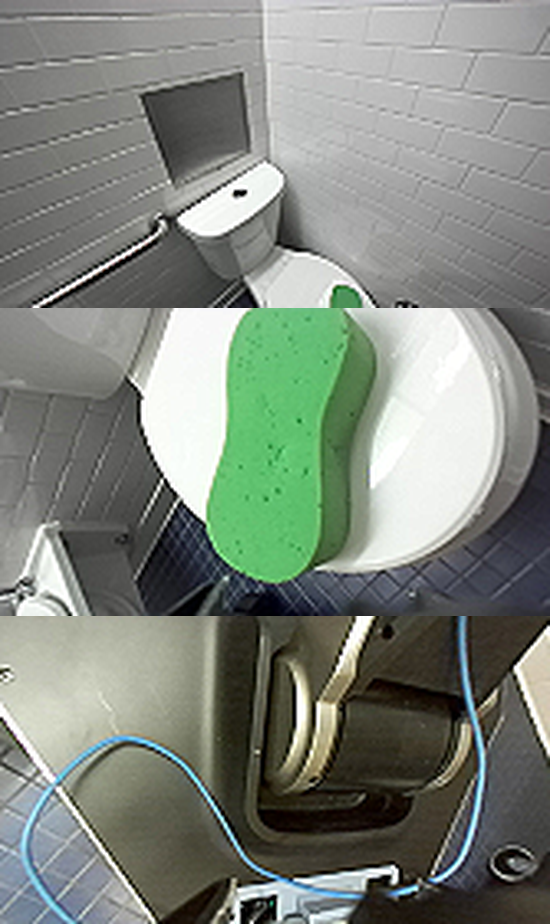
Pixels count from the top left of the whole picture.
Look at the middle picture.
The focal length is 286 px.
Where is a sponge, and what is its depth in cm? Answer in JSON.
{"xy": [282, 440], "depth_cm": 22.5}
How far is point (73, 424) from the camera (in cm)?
72.5
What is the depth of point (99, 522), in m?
0.97
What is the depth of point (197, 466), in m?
0.38
